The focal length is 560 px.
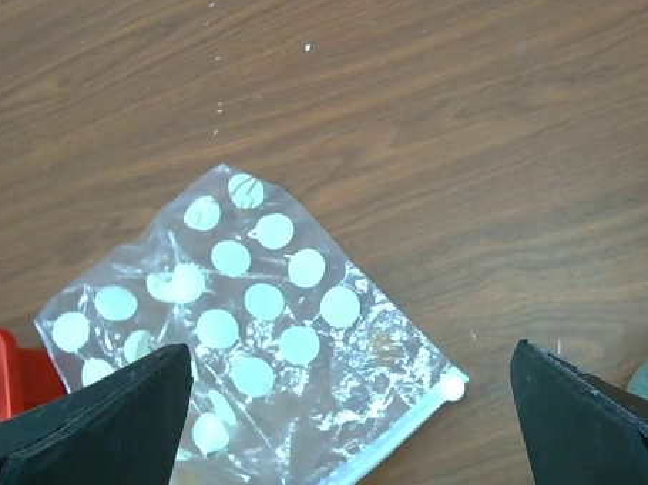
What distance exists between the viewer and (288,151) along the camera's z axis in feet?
1.57

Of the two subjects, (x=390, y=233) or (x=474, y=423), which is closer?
(x=474, y=423)

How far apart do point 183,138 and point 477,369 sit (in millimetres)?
323

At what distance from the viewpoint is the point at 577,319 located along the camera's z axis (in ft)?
1.25

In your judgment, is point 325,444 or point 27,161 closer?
point 325,444

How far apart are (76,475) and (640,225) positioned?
0.40 meters

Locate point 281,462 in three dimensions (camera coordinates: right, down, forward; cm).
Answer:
(-2.8, 14.3, 35.3)

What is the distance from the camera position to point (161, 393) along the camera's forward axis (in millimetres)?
125

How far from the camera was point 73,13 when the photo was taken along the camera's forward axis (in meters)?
0.59

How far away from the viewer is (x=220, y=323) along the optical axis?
0.40m

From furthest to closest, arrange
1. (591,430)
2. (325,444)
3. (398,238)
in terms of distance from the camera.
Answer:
1. (398,238)
2. (325,444)
3. (591,430)

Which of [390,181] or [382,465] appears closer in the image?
[382,465]

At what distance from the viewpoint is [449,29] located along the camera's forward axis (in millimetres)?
461

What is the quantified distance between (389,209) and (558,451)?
33.9 cm

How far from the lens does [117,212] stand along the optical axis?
519 mm

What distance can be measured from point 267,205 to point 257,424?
0.17 m

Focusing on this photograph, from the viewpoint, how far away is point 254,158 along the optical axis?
0.49 m

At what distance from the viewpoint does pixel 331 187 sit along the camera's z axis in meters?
0.46

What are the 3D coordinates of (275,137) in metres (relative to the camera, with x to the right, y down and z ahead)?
(-0.040, -0.089, 0.487)

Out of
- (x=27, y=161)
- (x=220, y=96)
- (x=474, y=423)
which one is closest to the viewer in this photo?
(x=474, y=423)

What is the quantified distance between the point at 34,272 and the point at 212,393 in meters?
0.25

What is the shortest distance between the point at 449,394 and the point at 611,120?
0.23 m

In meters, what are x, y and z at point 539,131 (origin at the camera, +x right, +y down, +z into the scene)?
(0.162, -0.083, 0.420)
